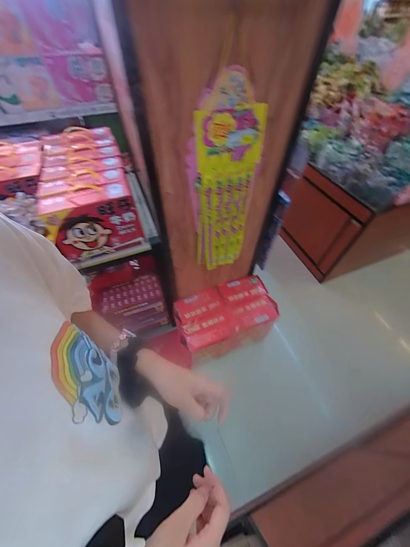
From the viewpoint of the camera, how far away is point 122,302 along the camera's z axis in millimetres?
1181

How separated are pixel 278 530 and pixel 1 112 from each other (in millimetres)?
2650

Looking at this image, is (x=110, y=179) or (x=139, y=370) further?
(x=110, y=179)

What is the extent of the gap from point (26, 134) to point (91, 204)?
1432mm

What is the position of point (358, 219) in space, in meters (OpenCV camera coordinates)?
(0.968, -0.337, 1.368)

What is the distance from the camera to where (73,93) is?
1443 mm

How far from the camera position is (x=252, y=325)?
117.5cm

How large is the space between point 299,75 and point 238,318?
104.5 centimetres

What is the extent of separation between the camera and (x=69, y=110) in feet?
4.948

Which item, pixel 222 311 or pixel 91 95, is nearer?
pixel 222 311

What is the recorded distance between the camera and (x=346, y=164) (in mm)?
1391

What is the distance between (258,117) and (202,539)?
77.7cm

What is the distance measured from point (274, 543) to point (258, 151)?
141.9 centimetres

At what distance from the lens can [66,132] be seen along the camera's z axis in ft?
2.829

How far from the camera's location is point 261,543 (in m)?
0.793

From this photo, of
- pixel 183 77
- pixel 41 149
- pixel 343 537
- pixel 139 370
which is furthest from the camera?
pixel 41 149

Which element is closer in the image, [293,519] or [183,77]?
[183,77]

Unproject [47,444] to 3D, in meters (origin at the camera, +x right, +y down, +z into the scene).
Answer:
(-0.129, 0.140, 0.177)

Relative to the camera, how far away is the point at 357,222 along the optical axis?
4.563ft

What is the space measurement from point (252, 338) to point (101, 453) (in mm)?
1127

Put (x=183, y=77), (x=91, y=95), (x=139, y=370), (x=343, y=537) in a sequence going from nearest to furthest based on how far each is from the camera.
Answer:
(x=139, y=370), (x=183, y=77), (x=343, y=537), (x=91, y=95)

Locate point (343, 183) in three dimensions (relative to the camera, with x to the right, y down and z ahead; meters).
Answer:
(0.914, -0.589, 1.433)

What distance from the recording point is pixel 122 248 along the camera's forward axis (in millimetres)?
819
